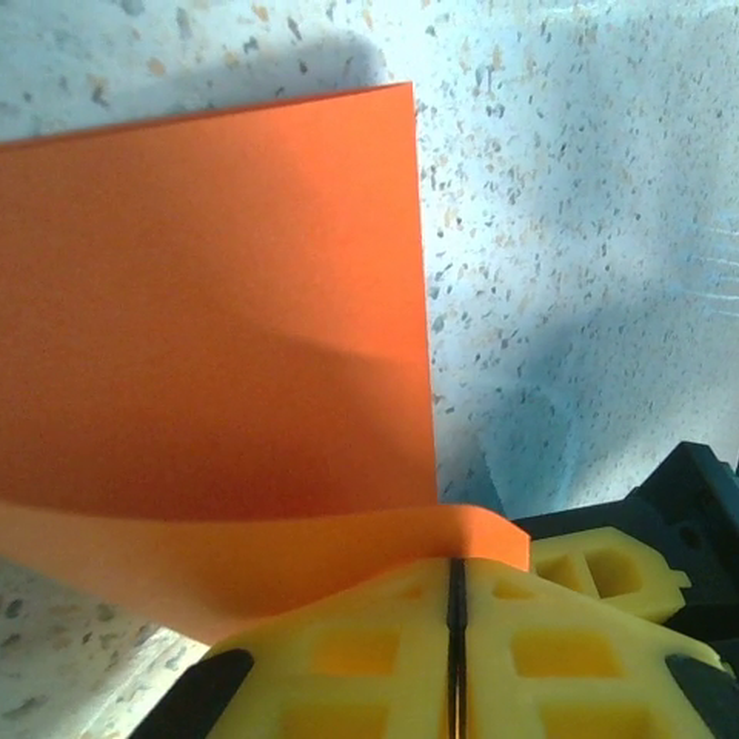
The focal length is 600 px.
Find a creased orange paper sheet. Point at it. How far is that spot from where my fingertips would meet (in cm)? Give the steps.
Where the fingertips would meet: pixel (457, 588), depth ≈ 9.3 cm
Creased orange paper sheet: pixel (191, 299), depth ≈ 7.3 cm
Forward = object depth - fingertip depth = 7.3 - 9.3 = -2.0 cm
Right of the fingertips ≈ -3.3 cm
Down from the fingertips ≈ -4.3 cm
Total distance = √(forward² + right² + down²) = √((-2.0)² + (-3.3)² + (-4.3)²) = 5.8 cm
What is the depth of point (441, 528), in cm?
8.6
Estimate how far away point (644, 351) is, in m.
0.244
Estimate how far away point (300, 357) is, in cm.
9.0
